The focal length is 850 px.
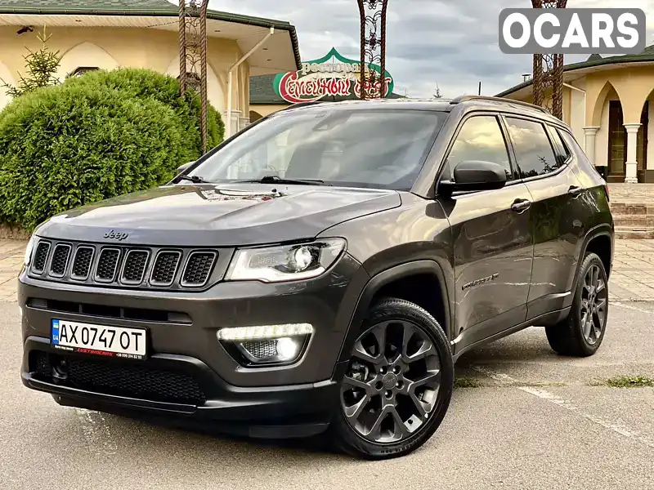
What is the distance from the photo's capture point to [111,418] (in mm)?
4621

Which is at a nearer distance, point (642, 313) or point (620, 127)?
point (642, 313)

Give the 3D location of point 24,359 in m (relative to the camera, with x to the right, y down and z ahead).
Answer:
(-1.42, 0.54, 4.01)

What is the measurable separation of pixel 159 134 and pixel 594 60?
2090 centimetres

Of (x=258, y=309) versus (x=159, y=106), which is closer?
(x=258, y=309)

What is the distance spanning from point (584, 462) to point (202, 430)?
1797 millimetres

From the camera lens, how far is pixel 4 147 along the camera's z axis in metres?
12.6

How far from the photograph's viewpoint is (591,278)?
630 centimetres

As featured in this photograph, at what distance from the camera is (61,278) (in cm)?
380

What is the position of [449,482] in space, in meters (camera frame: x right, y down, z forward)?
(0.53, 1.04, 3.73)

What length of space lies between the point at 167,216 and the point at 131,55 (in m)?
18.6

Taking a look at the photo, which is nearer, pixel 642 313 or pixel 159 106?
pixel 642 313

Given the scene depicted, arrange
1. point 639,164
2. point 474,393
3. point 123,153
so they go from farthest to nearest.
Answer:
point 639,164
point 123,153
point 474,393

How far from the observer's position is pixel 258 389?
11.6 ft

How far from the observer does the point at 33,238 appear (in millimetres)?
4090

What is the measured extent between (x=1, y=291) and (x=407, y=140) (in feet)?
19.6

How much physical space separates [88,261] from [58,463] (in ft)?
3.25

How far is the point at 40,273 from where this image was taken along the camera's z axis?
3922mm

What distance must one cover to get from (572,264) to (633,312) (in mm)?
2931

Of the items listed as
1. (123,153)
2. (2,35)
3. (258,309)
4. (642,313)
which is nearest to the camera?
(258,309)

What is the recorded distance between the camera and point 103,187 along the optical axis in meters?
12.4

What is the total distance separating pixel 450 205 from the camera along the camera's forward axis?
4531mm

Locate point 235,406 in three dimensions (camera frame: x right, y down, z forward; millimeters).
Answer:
(-377, 667, 3527)
